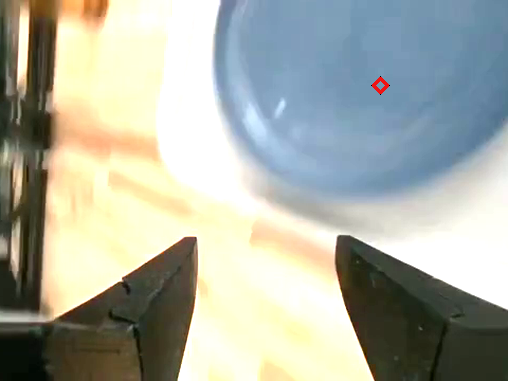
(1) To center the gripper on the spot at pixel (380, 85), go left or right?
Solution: Easy: right.
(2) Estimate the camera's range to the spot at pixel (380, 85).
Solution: Around 10.1 in.
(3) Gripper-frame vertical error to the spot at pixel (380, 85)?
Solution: Move 1.6 in up.
